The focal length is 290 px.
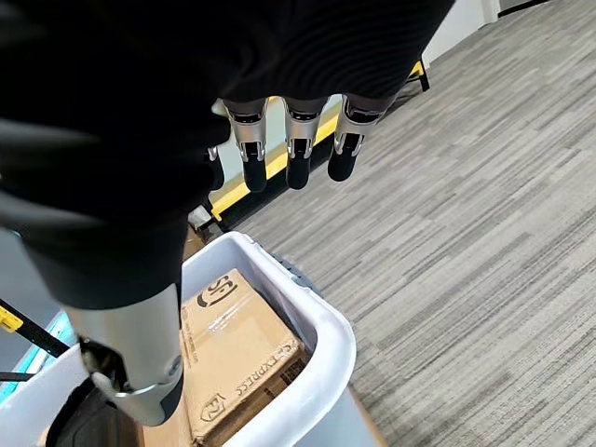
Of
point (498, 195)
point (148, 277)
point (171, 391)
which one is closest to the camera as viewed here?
point (148, 277)

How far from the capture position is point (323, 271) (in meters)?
0.994

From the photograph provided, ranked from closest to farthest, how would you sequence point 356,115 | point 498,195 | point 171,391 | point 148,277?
1. point 148,277
2. point 171,391
3. point 356,115
4. point 498,195

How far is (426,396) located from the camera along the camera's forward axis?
1.834ft

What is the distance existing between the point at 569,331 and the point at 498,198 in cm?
43.5

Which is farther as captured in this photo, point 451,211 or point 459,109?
point 459,109

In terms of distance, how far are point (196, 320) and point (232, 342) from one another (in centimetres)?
10.9

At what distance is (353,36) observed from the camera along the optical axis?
6.5 centimetres

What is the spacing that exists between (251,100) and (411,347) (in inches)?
27.01

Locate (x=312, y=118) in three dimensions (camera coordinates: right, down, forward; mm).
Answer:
(14, -58, 143)

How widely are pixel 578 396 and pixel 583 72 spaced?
47.96 inches

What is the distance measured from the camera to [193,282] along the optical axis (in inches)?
20.21

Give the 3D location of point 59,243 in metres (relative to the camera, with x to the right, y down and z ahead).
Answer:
(-0.040, 0.001, 0.052)

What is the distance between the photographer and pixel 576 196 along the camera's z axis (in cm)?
70.7

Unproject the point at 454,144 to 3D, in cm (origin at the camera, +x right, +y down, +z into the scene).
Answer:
(65.8, -36.1, 113.7)

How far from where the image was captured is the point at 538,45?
137.5 centimetres

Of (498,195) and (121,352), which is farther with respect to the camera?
(498,195)

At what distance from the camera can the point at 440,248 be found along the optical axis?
2.662 feet

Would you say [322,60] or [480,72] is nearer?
[322,60]

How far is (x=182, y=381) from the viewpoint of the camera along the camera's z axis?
0.308 feet

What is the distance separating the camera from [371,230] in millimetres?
1016

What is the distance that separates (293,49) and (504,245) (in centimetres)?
84.0

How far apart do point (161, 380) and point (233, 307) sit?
1.075 feet
